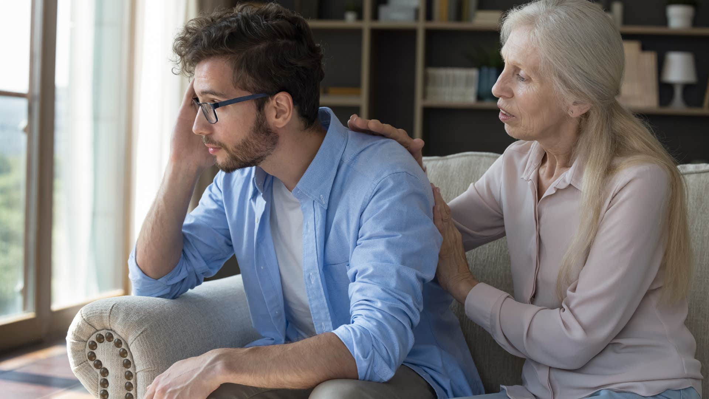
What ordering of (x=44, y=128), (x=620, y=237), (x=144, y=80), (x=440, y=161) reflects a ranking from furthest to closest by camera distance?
1. (x=144, y=80)
2. (x=44, y=128)
3. (x=440, y=161)
4. (x=620, y=237)

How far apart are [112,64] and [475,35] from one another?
2359mm

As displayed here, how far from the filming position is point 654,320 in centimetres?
123

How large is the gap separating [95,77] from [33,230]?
891 mm

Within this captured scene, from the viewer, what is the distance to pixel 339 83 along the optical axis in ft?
15.5

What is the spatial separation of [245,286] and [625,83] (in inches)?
136

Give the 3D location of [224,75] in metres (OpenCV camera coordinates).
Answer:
(-0.27, -0.25, 1.37)

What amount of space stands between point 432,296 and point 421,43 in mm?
3031

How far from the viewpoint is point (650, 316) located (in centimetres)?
123

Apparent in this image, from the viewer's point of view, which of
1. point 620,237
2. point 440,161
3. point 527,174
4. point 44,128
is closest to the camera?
point 620,237

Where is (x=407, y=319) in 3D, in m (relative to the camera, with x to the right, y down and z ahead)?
(0.09, 0.21, 1.18)

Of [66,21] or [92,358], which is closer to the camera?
[92,358]

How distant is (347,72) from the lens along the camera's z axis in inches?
186

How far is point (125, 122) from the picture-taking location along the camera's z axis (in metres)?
3.72

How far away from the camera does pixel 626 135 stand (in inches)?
50.8

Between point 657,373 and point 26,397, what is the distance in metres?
2.14

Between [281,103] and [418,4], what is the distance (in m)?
3.25

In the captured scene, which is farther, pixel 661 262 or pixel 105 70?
pixel 105 70

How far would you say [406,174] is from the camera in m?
1.32

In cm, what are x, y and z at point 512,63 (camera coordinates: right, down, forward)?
(32, -27, 135)

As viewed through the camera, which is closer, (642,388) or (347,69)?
(642,388)

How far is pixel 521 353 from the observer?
4.31 feet

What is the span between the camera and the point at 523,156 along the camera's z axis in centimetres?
150
